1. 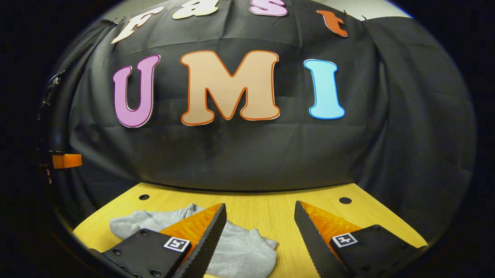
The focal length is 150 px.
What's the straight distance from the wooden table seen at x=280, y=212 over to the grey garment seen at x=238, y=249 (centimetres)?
26 cm
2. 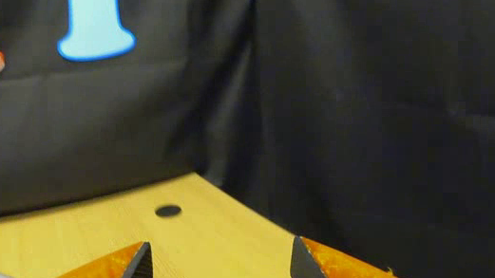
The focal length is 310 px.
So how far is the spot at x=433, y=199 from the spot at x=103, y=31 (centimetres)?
94 cm
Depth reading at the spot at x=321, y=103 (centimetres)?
83 cm
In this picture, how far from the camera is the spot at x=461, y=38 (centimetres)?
54 cm
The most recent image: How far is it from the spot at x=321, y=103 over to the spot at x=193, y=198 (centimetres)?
45 cm
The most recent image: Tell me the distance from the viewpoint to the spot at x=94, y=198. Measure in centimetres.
66 cm
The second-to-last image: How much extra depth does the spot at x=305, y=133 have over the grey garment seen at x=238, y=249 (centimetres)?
24 cm
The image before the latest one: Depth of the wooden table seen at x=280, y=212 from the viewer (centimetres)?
48 cm
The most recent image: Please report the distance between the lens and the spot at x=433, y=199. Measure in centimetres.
68 cm
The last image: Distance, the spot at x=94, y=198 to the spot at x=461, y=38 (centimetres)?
97 cm
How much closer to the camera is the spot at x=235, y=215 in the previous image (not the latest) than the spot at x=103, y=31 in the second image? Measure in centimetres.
12 cm
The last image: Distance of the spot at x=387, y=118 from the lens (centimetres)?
72 cm
